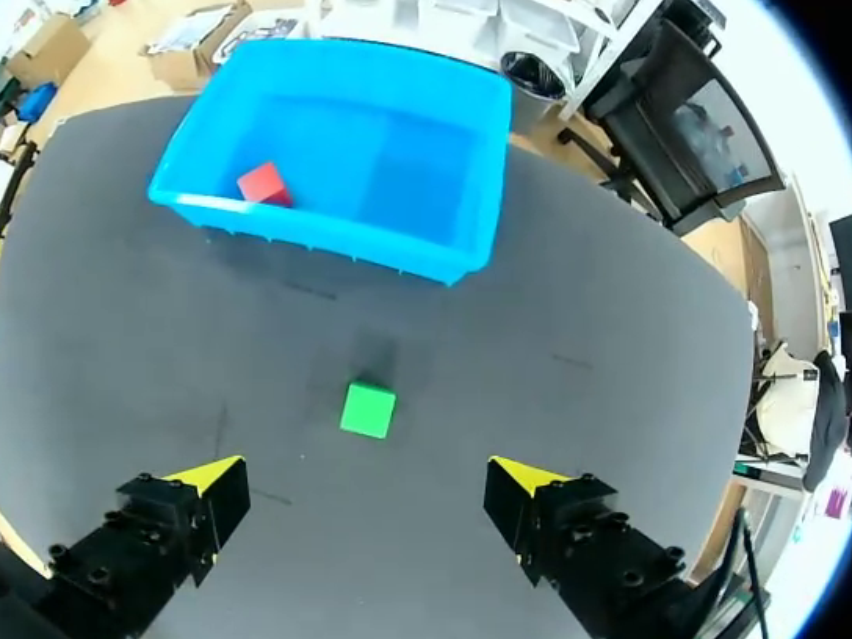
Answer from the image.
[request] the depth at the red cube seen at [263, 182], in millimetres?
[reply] Approx. 206 mm.
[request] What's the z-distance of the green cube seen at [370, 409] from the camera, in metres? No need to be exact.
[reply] Approx. 0.21 m.
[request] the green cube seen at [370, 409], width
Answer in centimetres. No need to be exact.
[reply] Approx. 3 cm.
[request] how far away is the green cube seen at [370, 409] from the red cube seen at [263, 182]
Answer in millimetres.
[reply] Approx. 175 mm.
